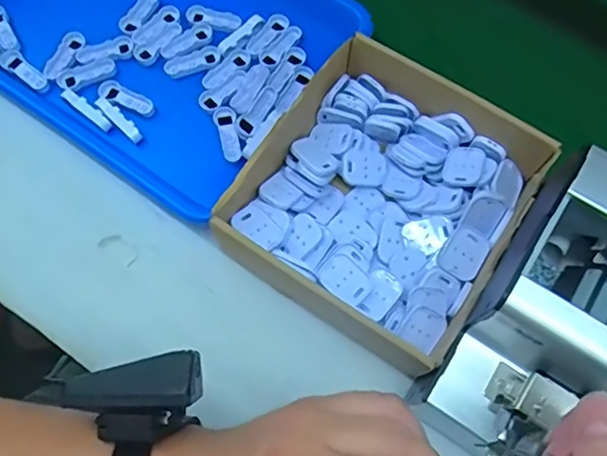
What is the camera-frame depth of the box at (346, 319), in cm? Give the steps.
Opposite edges: (455, 83), (315, 316)
Physical size across the line of sight ≈ 21.3 cm
Size in pixels = √((455 − 315)² + (316 − 83)²) = 272 px
Focal length ≈ 570 px
Distance = focal length × physical size ÷ size in pixels = 570 × 21.3 ÷ 272 = 44.6 cm
